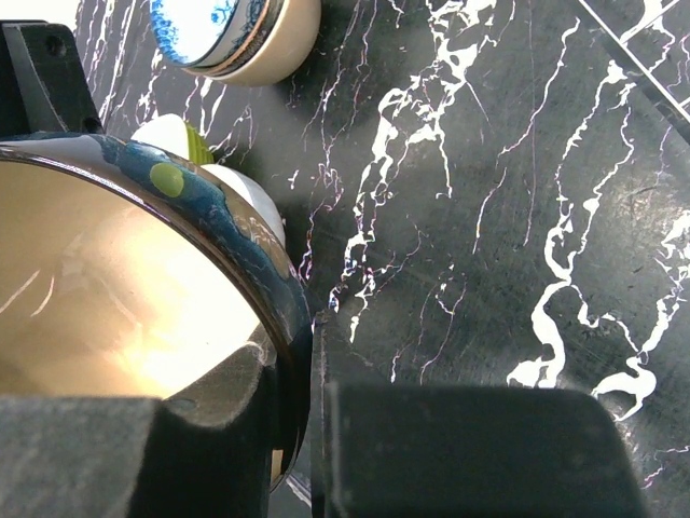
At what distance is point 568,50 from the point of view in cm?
26.4

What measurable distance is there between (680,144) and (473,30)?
137 millimetres

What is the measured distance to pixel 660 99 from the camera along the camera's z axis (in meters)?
0.237

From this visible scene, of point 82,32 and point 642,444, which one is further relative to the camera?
point 82,32

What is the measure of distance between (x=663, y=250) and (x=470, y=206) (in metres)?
0.101

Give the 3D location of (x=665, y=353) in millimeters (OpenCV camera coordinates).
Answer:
(153, 45, 227)

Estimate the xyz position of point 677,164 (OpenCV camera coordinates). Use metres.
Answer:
(0.160, -0.045, 0.231)

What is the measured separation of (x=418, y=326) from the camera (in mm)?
302

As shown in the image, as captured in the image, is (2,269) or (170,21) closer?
(2,269)

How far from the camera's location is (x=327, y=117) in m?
0.360

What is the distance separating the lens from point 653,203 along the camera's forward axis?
0.770 feet

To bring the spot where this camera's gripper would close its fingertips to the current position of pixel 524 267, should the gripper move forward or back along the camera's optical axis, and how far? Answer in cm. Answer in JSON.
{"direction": "forward", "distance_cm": 11.9}

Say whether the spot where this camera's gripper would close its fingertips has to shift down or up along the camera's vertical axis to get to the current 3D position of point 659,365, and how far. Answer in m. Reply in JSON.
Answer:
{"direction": "down", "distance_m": 0.032}

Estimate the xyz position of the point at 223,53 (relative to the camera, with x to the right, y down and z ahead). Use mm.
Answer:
(-82, -138, 310)

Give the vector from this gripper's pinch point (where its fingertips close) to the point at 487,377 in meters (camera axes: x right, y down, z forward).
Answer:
(0.097, 0.050, 0.126)

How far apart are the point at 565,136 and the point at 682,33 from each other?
67 mm

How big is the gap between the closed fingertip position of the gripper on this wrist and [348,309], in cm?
18.7

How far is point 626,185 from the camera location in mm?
242

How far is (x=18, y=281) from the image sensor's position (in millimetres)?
134

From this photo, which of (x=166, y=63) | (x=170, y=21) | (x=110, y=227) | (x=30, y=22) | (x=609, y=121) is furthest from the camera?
(x=166, y=63)

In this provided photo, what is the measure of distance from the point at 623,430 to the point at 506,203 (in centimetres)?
13.2

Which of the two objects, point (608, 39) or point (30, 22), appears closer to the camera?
point (30, 22)

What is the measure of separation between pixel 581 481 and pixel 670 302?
24.2cm

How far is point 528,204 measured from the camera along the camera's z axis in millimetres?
269

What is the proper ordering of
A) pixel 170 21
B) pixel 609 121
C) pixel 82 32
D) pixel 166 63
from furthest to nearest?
1. pixel 82 32
2. pixel 166 63
3. pixel 170 21
4. pixel 609 121

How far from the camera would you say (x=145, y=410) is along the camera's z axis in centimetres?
3.2

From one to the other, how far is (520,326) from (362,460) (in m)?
0.256
